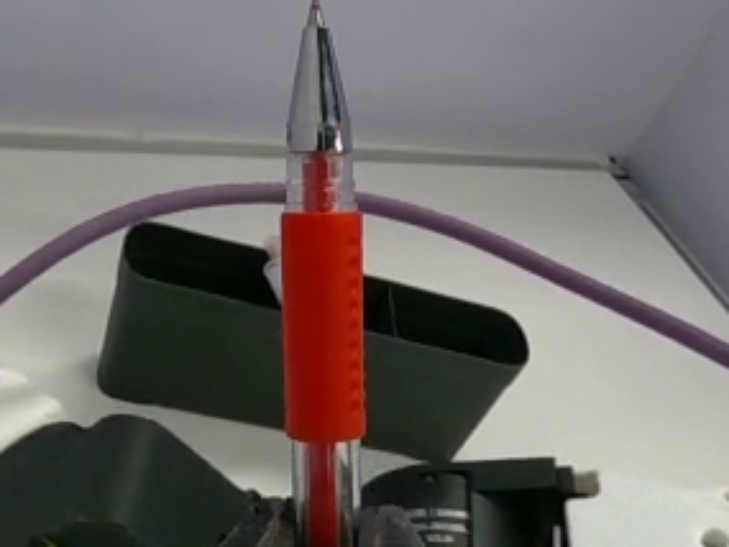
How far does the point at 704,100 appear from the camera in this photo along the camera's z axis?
40.22 inches

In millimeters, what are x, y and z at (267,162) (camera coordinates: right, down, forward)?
(-79, -88, 832)

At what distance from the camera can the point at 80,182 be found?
71.7 cm

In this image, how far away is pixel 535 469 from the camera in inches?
10.44

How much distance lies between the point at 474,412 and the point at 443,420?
19 millimetres

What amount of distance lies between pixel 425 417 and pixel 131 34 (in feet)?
1.214

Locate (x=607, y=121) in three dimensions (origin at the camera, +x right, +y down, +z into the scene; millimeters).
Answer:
(249, -153, 1055)

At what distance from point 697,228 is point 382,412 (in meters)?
0.559

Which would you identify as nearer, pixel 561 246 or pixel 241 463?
pixel 241 463

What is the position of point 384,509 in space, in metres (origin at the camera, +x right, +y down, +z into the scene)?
(0.003, 0.033, 0.135)

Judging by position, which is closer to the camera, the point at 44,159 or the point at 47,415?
the point at 47,415

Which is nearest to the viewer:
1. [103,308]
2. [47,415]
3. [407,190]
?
[47,415]

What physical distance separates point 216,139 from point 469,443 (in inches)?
13.87

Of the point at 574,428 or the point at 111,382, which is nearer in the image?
the point at 111,382

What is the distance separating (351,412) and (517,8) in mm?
822

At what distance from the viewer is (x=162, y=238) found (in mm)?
556

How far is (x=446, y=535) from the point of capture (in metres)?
0.250

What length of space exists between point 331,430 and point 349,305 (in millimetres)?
16

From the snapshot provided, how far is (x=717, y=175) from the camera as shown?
100.7cm

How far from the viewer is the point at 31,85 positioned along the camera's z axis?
753mm

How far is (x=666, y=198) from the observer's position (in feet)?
3.480

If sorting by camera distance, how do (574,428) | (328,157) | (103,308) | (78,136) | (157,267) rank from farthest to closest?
(78,136) > (574,428) > (103,308) > (157,267) > (328,157)

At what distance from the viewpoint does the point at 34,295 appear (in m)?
0.615
